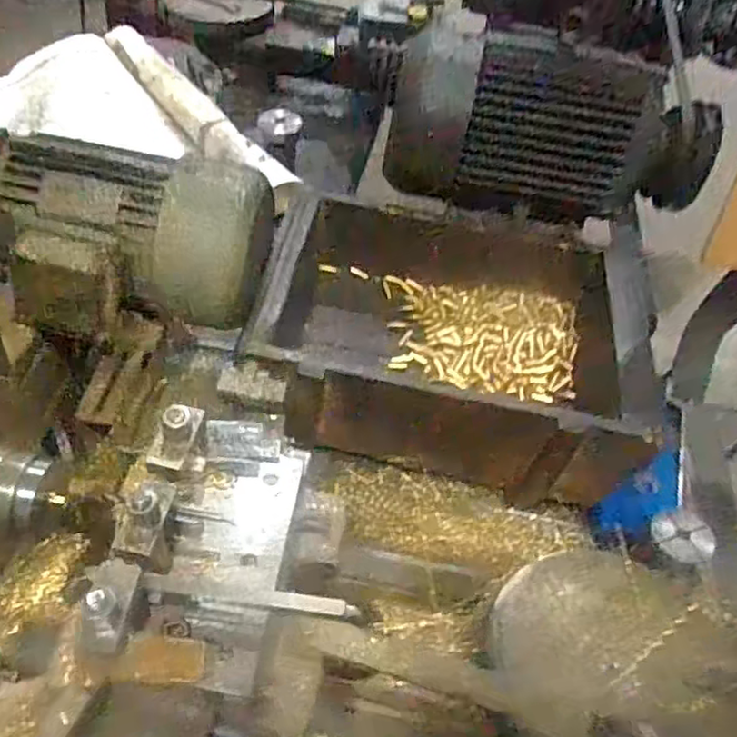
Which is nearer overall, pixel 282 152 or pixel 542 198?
pixel 542 198

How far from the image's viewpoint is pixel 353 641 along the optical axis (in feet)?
1.513

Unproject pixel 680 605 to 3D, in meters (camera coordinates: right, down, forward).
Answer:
(0.244, 0.189, 0.543)

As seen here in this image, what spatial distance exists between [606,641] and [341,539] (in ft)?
0.688

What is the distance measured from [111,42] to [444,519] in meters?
1.035

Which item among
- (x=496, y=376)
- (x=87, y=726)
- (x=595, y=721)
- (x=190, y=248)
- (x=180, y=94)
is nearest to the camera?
(x=87, y=726)

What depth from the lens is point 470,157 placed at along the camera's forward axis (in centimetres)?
86.8

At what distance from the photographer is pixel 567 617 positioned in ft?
1.663

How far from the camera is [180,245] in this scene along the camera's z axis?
2.117 ft

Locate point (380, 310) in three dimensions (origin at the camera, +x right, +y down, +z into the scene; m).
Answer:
(0.012, -0.073, 0.884)

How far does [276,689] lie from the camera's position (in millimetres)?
439

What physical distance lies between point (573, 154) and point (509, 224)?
103 millimetres

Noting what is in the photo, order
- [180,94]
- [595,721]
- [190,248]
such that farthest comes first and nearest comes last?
[180,94] > [190,248] > [595,721]

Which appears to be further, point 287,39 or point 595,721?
point 287,39

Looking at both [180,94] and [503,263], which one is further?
[180,94]

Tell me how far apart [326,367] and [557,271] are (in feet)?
1.178

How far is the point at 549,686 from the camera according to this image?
0.471 metres

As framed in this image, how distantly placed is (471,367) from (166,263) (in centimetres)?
37.2

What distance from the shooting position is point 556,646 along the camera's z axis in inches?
19.30

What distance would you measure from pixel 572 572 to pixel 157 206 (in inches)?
19.22

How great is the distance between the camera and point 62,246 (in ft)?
1.959

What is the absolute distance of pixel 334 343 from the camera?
814 mm

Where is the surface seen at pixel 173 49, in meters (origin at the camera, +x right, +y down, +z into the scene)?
(-0.342, -0.549, 1.190)
